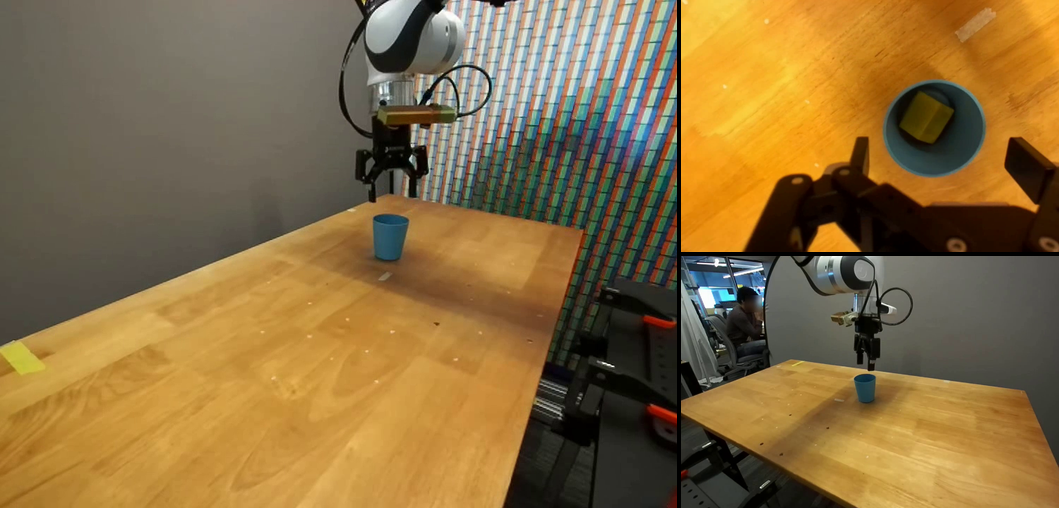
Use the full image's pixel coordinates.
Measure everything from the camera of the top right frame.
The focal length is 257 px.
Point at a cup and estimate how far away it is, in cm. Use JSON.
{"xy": [964, 136], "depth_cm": 22.2}
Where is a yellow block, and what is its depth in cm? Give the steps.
Position in the image: (926, 117)
Edge pixels: (914, 138), (936, 100)
Apparent size = √((936 - 914)² + (138 - 100)²) = 44 px
Real size ≈ 4.2 cm
Distance = focal length × real size / apparent size = 257 × 4.2 / 44 = 24.5 cm
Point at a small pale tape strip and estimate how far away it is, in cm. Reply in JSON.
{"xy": [976, 24], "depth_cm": 25.4}
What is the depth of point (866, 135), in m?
0.280
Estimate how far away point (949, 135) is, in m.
0.250
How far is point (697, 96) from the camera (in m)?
0.281
